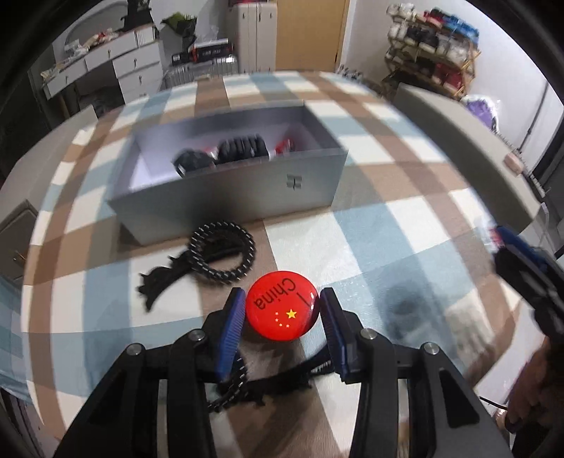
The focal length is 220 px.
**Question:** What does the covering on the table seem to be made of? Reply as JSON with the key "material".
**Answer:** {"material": "fabric"}

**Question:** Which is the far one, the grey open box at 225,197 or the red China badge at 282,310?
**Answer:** I'd go with the grey open box.

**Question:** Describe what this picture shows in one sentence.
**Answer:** A gripper with blue fingertips holds a round red badge with yellow stars above a checked tablecloth, where black hair accessories lie near an open grey box.

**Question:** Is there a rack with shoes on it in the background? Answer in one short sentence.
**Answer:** Yes, there is a rack of shoes in the background.

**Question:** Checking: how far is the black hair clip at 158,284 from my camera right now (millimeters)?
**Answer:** It's 146 millimeters away.

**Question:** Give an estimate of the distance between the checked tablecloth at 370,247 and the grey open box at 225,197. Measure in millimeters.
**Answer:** Close to 127 millimeters.

